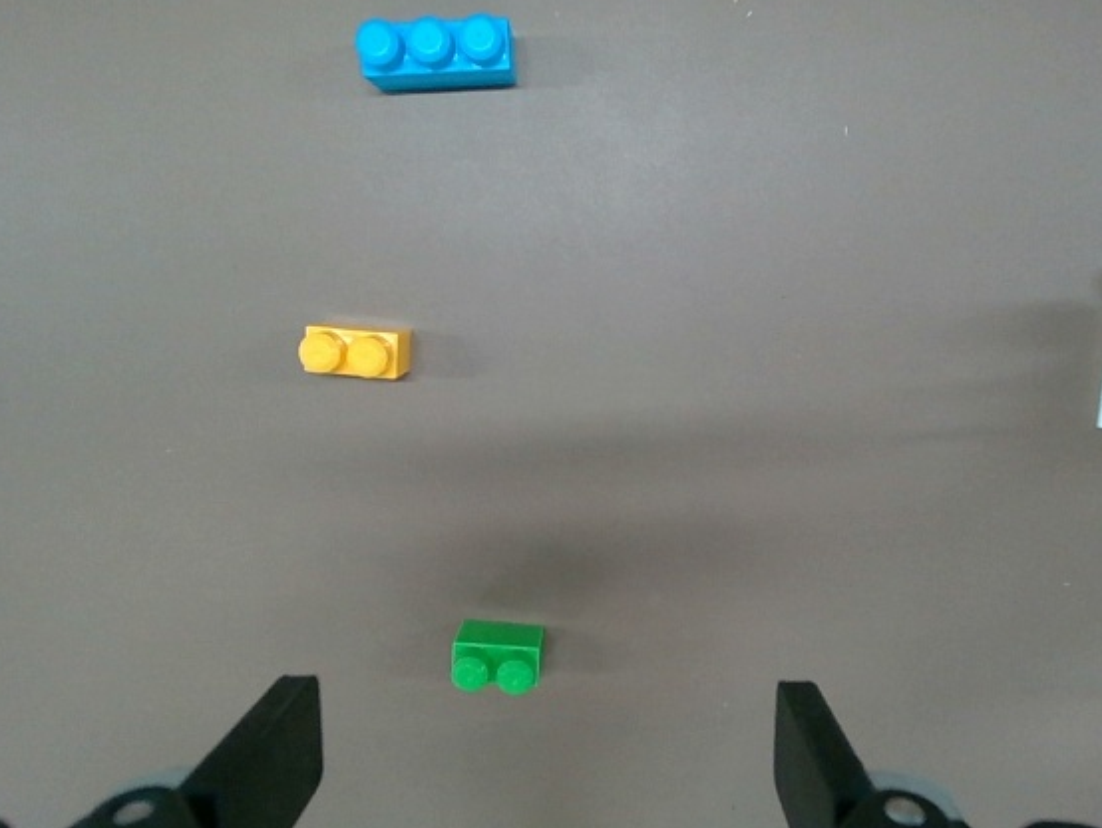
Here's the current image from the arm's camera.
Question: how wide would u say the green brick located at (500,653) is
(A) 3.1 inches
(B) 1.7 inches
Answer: (B) 1.7 inches

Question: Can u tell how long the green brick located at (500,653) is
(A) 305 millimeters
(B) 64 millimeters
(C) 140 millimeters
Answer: (B) 64 millimeters

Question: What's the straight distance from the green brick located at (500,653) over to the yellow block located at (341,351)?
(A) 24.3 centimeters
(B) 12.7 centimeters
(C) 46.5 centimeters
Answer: (A) 24.3 centimeters

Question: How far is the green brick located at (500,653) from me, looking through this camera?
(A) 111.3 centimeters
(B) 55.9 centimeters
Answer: (B) 55.9 centimeters

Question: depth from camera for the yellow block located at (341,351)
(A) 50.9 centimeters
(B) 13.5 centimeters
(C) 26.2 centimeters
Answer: (A) 50.9 centimeters

